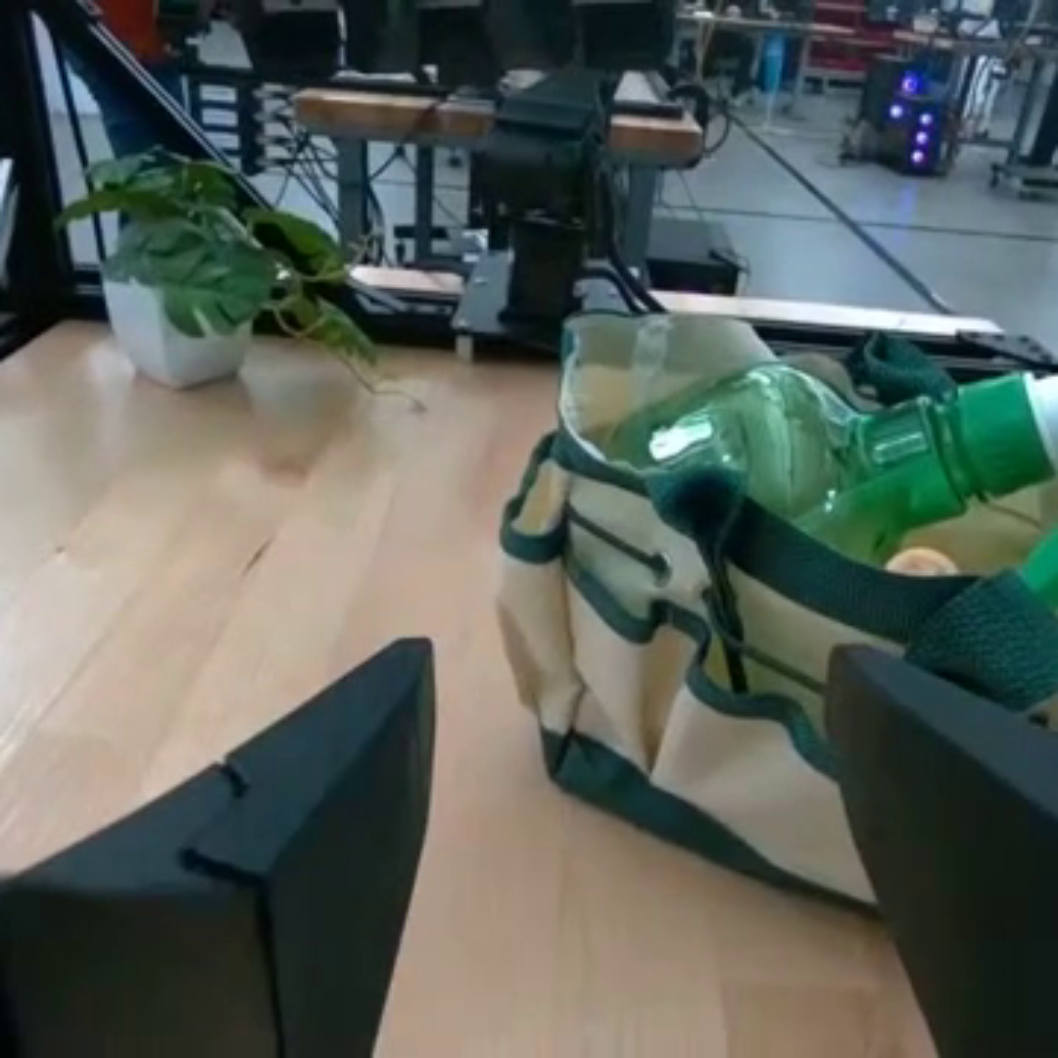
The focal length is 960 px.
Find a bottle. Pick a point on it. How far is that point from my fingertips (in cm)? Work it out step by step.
Where the fingertips would meet: pixel (644, 686), depth: about 10.9 cm
Bottle: pixel (856, 471), depth: about 25.9 cm
Forward = object depth - fingertip depth = 25.9 - 10.9 = 15.0 cm
Right of the fingertips: about 7.2 cm
Down from the fingertips: about -3.3 cm
Distance = sqrt(forward^2 + right^2 + down^2) = sqrt(15.0^2 + 7.2^2 + (-3.3)^2) = 17.0 cm
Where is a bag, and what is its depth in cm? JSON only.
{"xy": [680, 603], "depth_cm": 26.7}
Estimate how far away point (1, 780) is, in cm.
31.1
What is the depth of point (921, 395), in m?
0.287
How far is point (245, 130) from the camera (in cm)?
191.3
